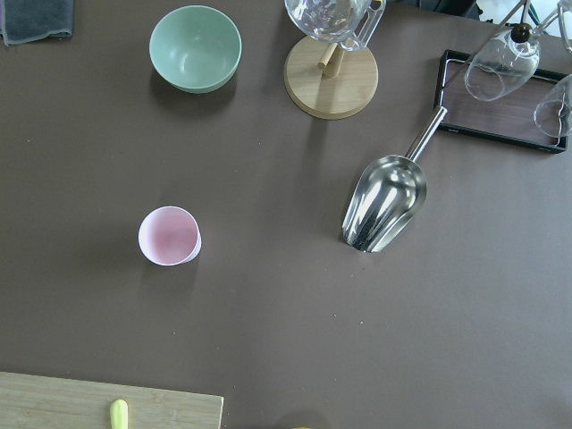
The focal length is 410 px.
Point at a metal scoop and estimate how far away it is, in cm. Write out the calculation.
Pixel: (390, 192)
Endpoints: (377, 160), (424, 199)
Apparent span = √((424 - 377)² + (199 - 160)²) = 61 px
Actual span ≈ 8.7 cm
Distance from the camera = focal length · actual span / apparent span = 410 · 8.7 / 61 = 58.5 cm
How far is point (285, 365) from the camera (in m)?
0.58
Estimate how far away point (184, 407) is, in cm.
55.0
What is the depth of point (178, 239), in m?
0.61
